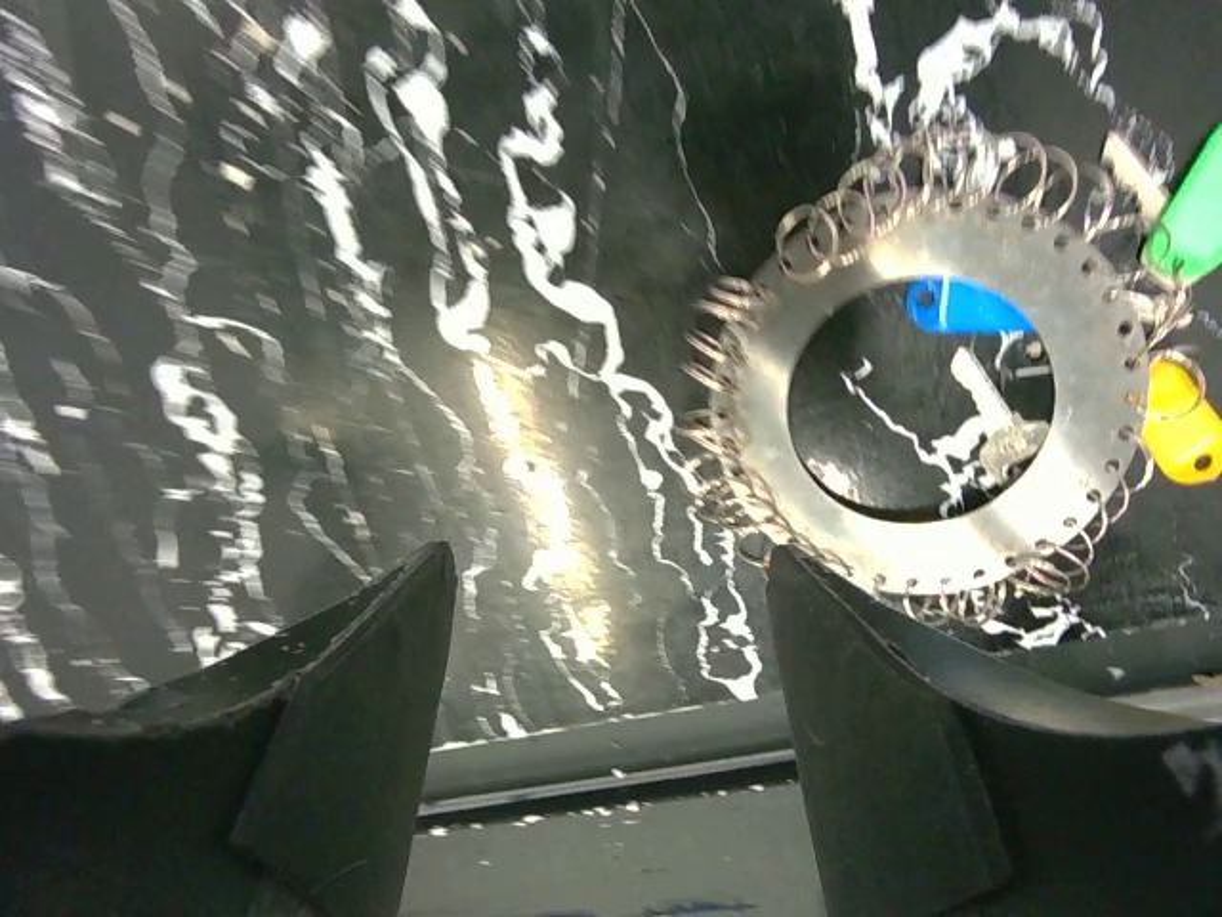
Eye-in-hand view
(1) If this photo were mirrored by mistake, on which side of the blue tag near x=944, y=306 would the green tag near x=1186, y=239 appear, left or right? Answer in JSON.
Solution: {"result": "left"}
(2) To drag the green tag near x=1186, y=239 away from the blue tag near x=944, y=306, should I pull it leftward in the picture? Answer in JSON.
Solution: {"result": "no"}
